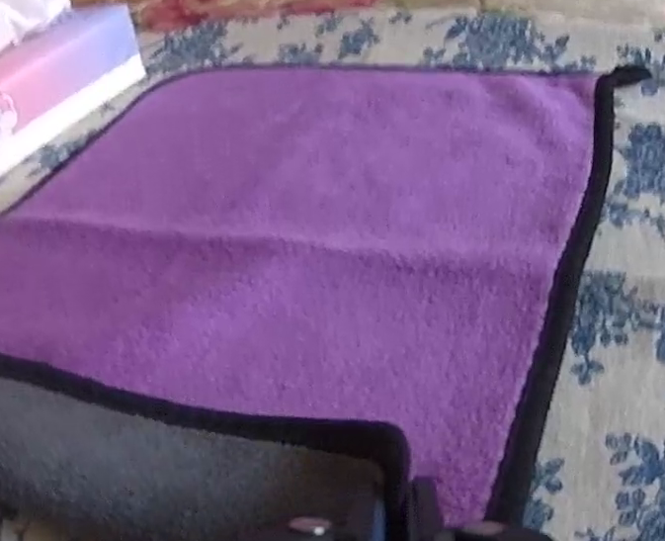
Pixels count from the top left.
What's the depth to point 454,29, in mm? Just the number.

448

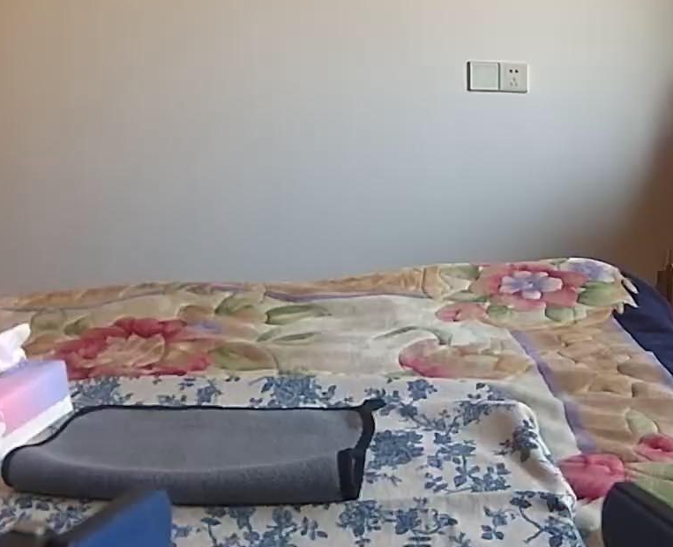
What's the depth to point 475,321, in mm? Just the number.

934

